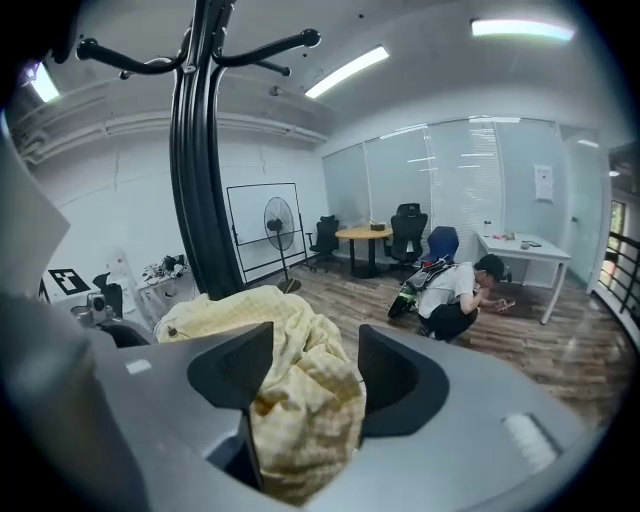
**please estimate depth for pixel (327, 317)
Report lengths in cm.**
158.3cm.

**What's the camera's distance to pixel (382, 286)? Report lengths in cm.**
202.3cm.

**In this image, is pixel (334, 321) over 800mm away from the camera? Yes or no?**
Yes.

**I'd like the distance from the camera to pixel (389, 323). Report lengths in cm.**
134.3cm.

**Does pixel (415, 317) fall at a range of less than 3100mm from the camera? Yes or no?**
Yes.

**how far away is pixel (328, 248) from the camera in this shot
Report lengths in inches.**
111.4in.

